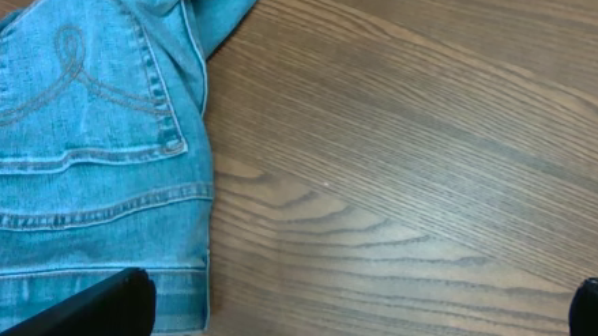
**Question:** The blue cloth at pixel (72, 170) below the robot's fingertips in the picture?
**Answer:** No.

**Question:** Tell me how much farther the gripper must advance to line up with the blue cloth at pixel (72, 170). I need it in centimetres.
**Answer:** It's 18.1 centimetres.

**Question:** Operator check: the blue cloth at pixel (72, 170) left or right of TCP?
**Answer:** I'd say left.

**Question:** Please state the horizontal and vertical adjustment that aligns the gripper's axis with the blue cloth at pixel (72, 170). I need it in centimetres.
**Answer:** You'd move 19.4 centimetres to the left and 7.5 centimetres down.

